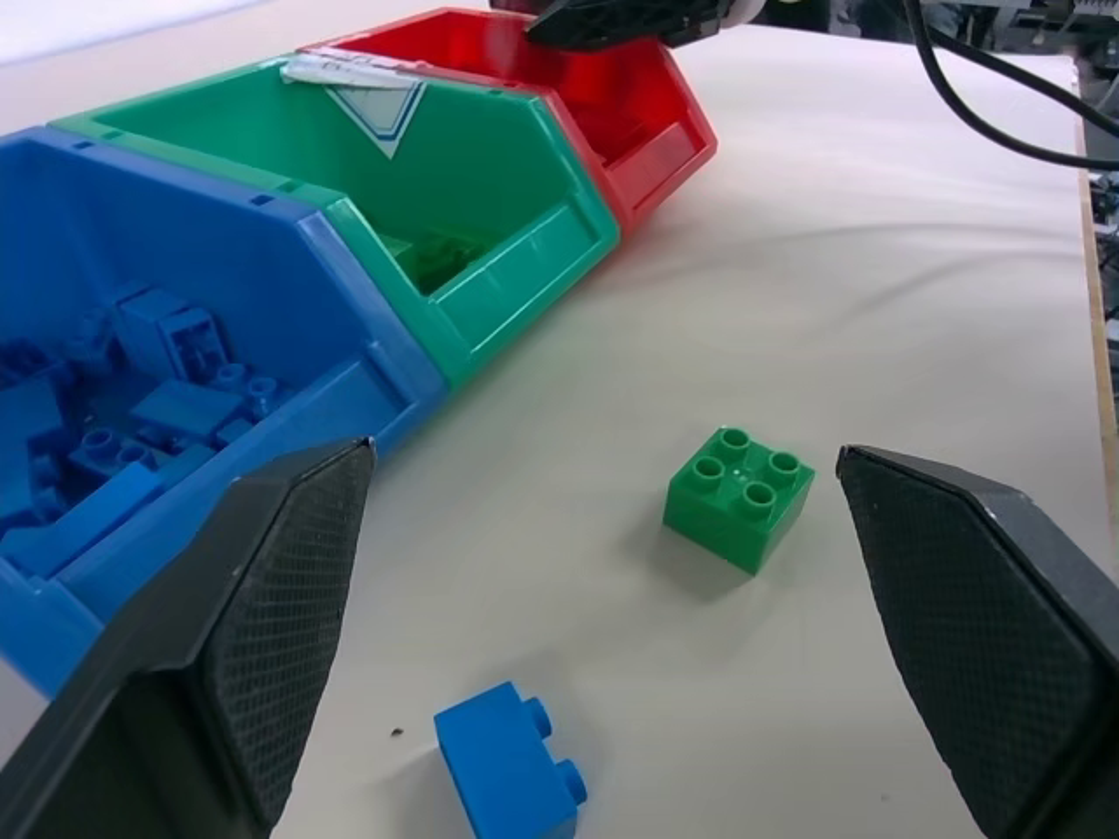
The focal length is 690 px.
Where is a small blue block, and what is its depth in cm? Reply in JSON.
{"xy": [518, 796], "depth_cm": 14.0}
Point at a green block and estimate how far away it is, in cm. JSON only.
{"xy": [736, 497], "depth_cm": 19.9}
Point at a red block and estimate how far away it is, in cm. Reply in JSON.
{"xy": [632, 117], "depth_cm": 38.2}
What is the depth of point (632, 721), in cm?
16.9
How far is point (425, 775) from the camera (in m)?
0.159
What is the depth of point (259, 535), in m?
0.068
